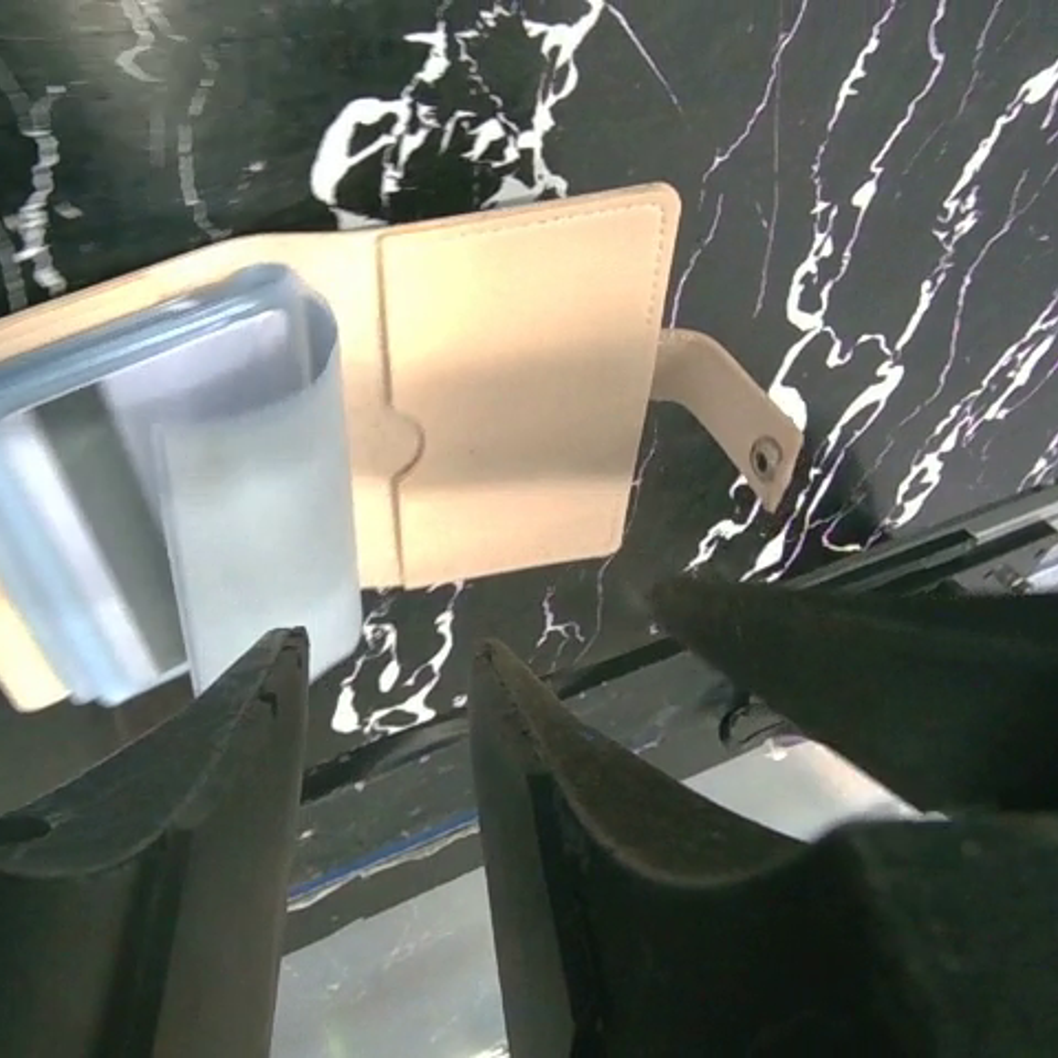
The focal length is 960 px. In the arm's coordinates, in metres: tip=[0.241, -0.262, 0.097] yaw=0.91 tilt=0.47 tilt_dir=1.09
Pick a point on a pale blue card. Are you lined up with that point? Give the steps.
Pale blue card: at (241, 497)
Going straight down, the gripper lands at: (257, 448)
Offset right in the image ≈ -0.005 m
Offset up in the image ≈ -0.011 m
Image right, in the arm's axes = (cos(yaw), sin(yaw)) = (cos(0.91), sin(0.91)) = (0.614, 0.790)
Image up, in the arm's axes = (-sin(yaw), cos(yaw)) = (-0.790, 0.614)
Move = offset right × image right + offset up × image up = -0.005 × (0.614, 0.790) + (-0.011) × (-0.790, 0.614) = (0.006, -0.011) m
New position = tip + move = (0.241, -0.262) + (0.006, -0.011) = (0.247, -0.273) m
Distance to move = √(0.006² + (-0.011)²) = 0.013 m
Lined up (within 0.02 m)? 0.013 < 0.02, so yes
